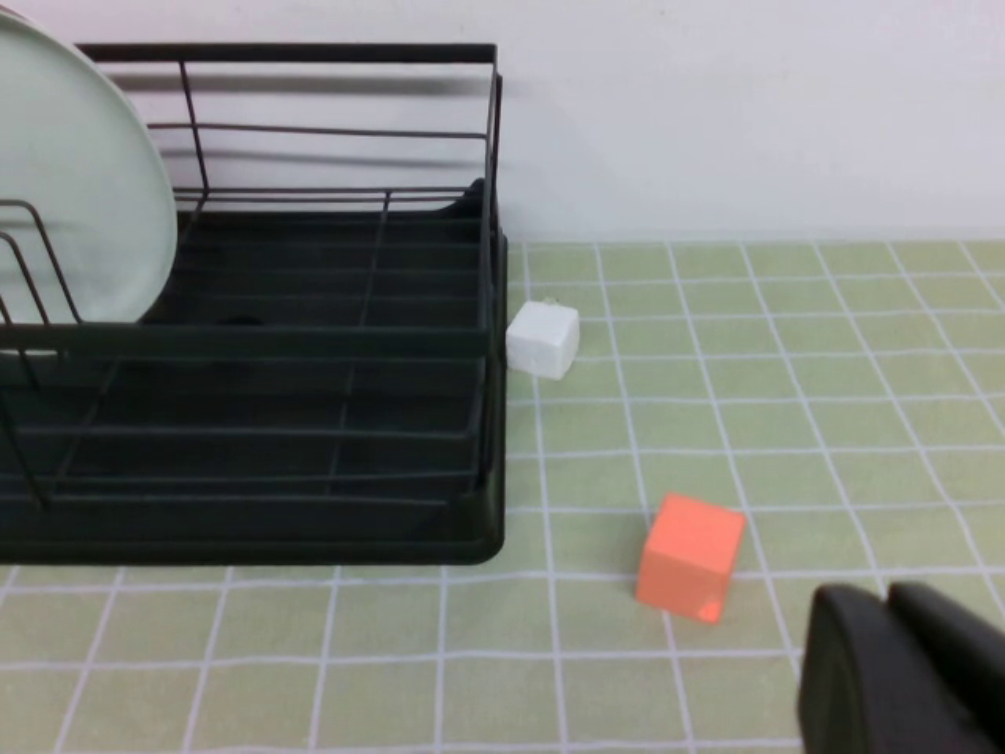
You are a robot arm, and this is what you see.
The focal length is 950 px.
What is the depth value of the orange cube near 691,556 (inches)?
16.5 in

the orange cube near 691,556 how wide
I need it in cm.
3.9 cm

